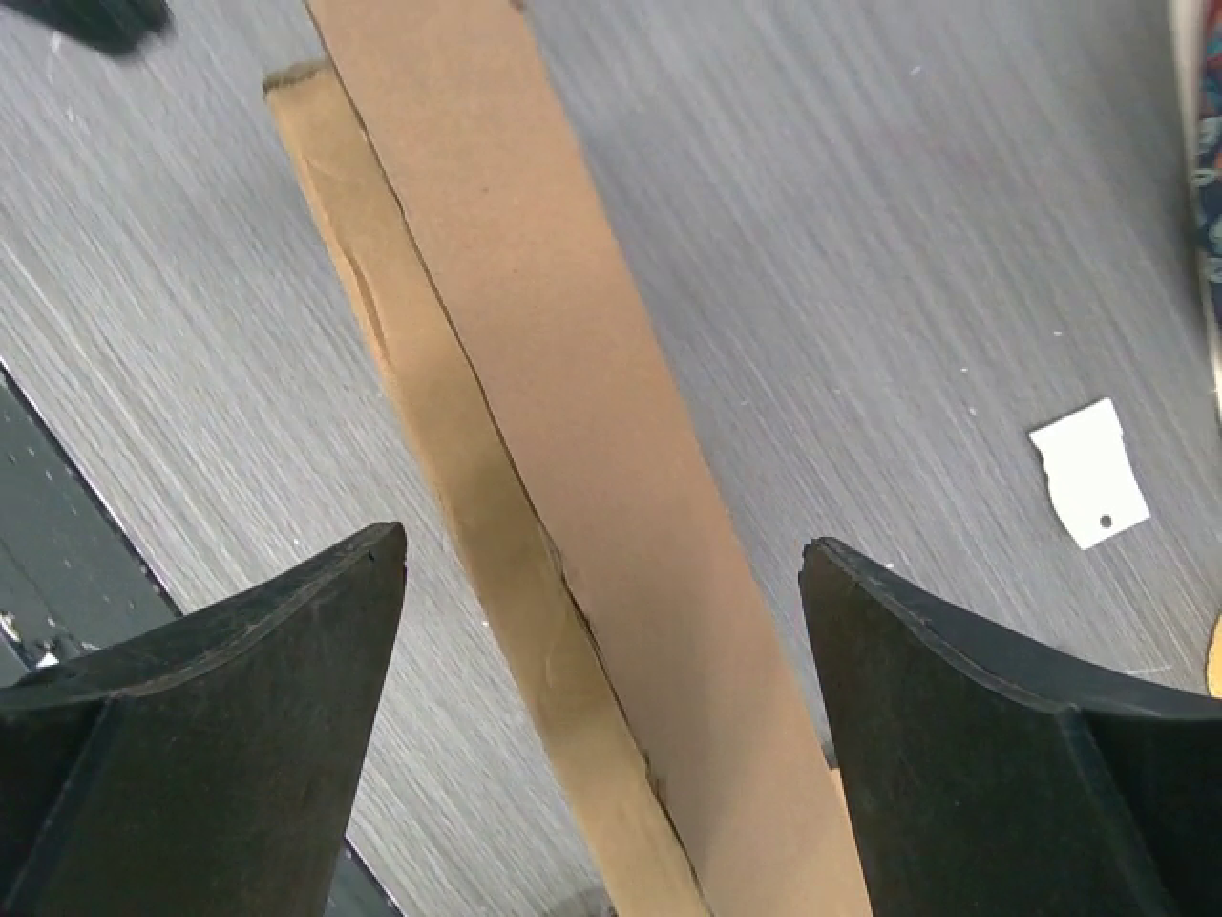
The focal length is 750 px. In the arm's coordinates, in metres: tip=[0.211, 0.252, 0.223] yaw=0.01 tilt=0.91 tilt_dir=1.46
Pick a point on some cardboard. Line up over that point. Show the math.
Cardboard: at (443, 77)
Where the gripper would land: (597, 546)
Gap right in the image ≈ -0.031 m
Gap up in the image ≈ 0.090 m
Image right, in the arm's axes = (cos(yaw), sin(yaw)) = (cos(0.01), sin(0.01)) = (1.000, 0.010)
Image up, in the arm's axes = (-sin(yaw), cos(yaw)) = (-0.010, 1.000)
Move = gap right × image right + gap up × image up = -0.031 × (1.000, 0.010) + 0.090 × (-0.010, 1.000) = (-0.032, 0.090) m
New position = tip + move = (0.211, 0.252) + (-0.032, 0.090) = (0.179, 0.342) m
Length of the move = √((-0.032)² + 0.090²) = 0.096 m
Lined up already (within 0.02 m)? 0.096 ≥ 0.02, so no
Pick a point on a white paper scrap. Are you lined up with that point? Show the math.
White paper scrap: at (1093, 486)
Where the gripper would land: (597, 546)
Gap right in the image ≈ 0.287 m
Gap up in the image ≈ 0.010 m
Image right, in the arm's axes = (cos(yaw), sin(yaw)) = (cos(0.01), sin(0.01)) = (1.000, 0.010)
Image up, in the arm's axes = (-sin(yaw), cos(yaw)) = (-0.010, 1.000)
Move = gap right × image right + gap up × image up = 0.287 × (1.000, 0.010) + 0.010 × (-0.010, 1.000) = (0.287, 0.013) m
New position = tip + move = (0.211, 0.252) + (0.287, 0.013) = (0.498, 0.265) m
Length of the move = √(0.287² + 0.013²) = 0.287 m
Lined up (within 0.02 m)? 0.287 ≥ 0.02, so no
